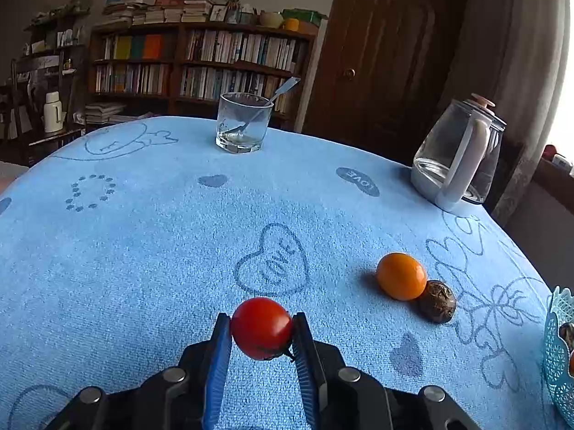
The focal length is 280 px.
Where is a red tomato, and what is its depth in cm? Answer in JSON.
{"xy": [260, 324], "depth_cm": 11.0}
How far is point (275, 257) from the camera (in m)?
0.222
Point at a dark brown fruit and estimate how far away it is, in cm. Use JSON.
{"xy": [436, 303], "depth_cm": 19.3}
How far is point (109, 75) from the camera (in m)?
1.575
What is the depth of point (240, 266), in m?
0.207
